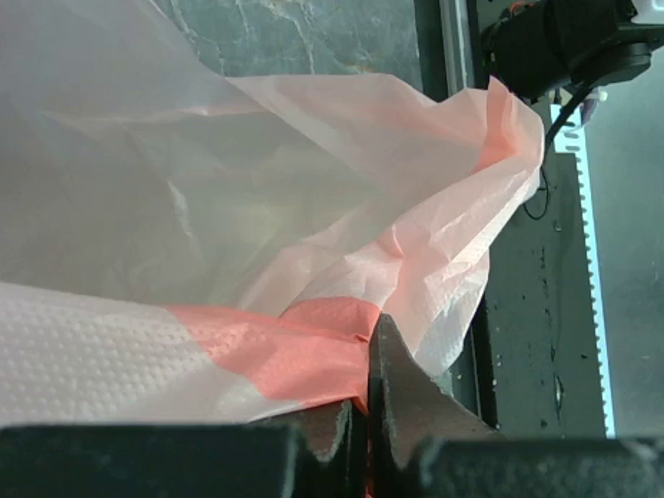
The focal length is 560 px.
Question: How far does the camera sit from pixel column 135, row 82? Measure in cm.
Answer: roughly 31.7 cm

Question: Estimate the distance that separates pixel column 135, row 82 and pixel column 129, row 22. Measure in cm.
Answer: roughly 3.3 cm

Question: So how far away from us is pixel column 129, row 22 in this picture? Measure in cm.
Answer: roughly 31.7 cm

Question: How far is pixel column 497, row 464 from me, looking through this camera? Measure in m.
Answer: roughly 0.032 m

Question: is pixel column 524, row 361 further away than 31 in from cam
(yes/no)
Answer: no

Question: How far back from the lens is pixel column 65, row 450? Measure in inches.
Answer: roughly 1.4 in

